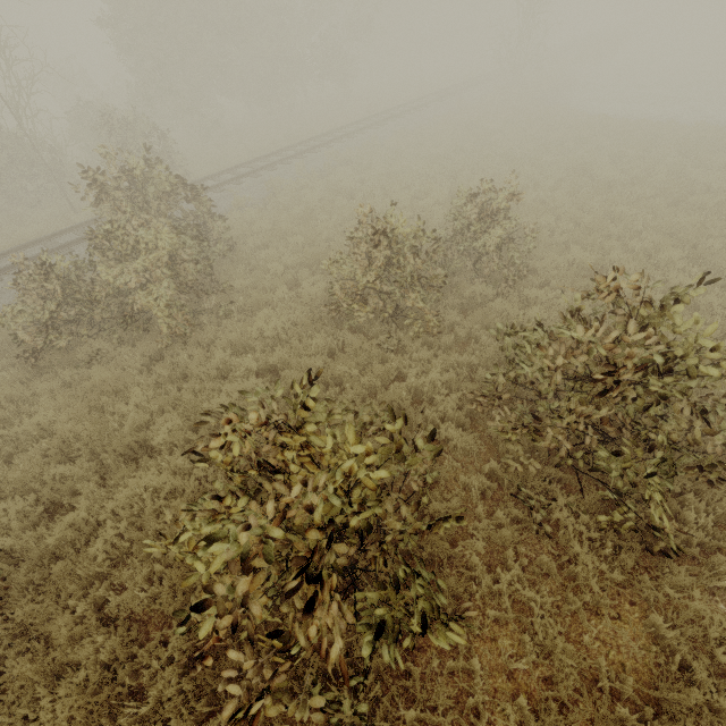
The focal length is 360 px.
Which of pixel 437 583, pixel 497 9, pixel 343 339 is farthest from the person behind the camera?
pixel 497 9

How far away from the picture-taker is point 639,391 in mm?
3699

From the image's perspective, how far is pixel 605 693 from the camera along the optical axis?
373 cm

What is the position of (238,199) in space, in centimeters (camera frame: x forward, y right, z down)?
(1428, -489, -645)

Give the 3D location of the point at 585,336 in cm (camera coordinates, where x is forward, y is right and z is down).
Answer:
(350, 215, -26)

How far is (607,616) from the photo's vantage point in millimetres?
4066

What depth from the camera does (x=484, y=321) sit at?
25.0ft

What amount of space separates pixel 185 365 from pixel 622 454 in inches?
309

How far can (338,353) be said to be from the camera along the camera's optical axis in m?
7.59

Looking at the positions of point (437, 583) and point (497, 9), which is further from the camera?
point (497, 9)

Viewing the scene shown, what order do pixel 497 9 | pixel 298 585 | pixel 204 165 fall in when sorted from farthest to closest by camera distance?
pixel 497 9 > pixel 204 165 > pixel 298 585

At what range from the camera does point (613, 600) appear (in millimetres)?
4312

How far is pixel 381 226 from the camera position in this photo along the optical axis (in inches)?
260

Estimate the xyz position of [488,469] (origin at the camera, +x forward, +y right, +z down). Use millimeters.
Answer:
(5523, 1907, 1614)

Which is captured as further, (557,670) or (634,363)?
(557,670)

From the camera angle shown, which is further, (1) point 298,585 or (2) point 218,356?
(2) point 218,356

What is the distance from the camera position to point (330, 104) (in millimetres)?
29766

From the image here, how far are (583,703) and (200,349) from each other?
7.79 m

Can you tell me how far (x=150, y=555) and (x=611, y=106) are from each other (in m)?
31.6

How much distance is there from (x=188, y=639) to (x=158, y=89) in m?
27.0
